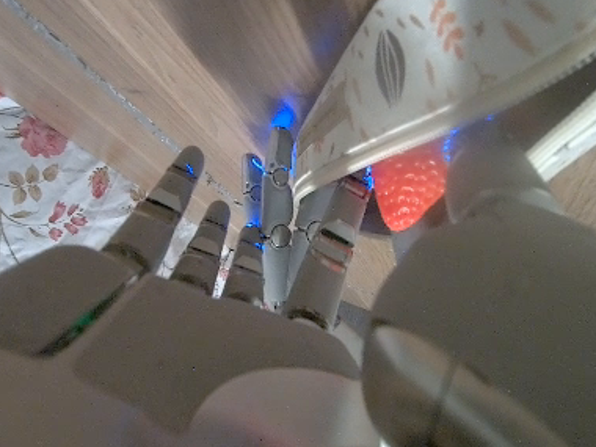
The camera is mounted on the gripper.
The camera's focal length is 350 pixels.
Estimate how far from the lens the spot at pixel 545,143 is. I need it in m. Roughly 0.107 meters.
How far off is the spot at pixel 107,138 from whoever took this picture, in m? Roughly 0.413 meters.
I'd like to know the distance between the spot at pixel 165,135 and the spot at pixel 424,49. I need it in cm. Roughly 27.5 centimeters.
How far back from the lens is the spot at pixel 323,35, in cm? Roughly 14.5 centimeters.
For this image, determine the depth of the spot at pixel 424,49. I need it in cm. Roughly 10.3 centimeters.
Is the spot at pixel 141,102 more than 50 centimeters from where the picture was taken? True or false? False.
